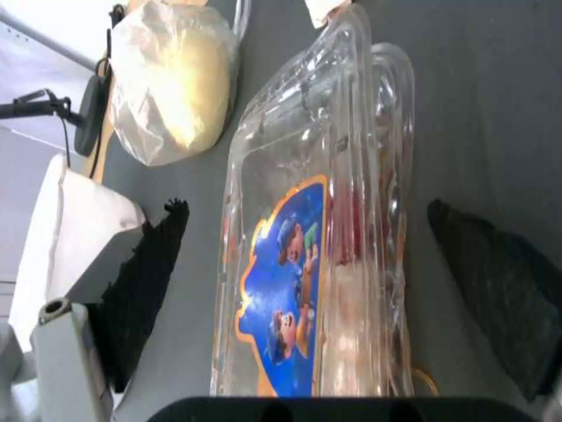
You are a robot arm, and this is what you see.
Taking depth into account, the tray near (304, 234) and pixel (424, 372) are 6.8 centimeters apart.
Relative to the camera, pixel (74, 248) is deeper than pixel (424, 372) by 14.8 centimeters.
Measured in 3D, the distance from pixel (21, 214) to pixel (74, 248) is 88.3 centimeters.
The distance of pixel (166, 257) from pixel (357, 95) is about 9.8 centimeters.
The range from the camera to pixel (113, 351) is 7.5 centimeters.
